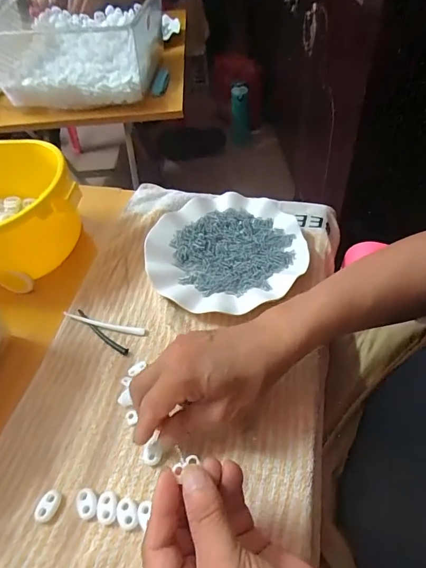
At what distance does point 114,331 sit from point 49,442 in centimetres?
11.8

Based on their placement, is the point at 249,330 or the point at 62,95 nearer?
the point at 249,330

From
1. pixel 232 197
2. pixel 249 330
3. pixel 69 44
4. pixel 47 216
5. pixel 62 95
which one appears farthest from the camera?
pixel 69 44

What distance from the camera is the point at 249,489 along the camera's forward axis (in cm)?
30.5

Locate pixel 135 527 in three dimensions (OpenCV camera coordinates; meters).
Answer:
(-0.059, 0.186, 0.294)

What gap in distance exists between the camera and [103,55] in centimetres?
74.5

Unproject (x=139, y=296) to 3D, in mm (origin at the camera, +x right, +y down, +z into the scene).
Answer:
(-84, 15, 438)

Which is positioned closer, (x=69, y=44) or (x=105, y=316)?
(x=105, y=316)

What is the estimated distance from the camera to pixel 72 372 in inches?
15.17

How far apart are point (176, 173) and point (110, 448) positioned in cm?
132.4

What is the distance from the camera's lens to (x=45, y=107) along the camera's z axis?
0.729 m

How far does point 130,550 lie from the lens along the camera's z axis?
0.949ft

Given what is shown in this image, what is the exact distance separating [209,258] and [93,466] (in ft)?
0.788

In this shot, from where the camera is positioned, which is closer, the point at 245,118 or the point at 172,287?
the point at 172,287

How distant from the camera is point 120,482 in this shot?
320mm

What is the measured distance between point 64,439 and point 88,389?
0.048 meters

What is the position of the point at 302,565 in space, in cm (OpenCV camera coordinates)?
(5.6, 17.6, 23.7)

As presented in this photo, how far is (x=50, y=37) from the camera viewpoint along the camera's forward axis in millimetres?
805

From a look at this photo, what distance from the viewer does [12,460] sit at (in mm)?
337

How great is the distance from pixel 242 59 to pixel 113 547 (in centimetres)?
148.2

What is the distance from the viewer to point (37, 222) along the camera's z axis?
1.327 ft

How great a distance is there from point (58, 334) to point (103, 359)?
0.064 meters

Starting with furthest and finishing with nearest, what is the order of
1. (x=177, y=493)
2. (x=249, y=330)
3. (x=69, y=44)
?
1. (x=69, y=44)
2. (x=249, y=330)
3. (x=177, y=493)
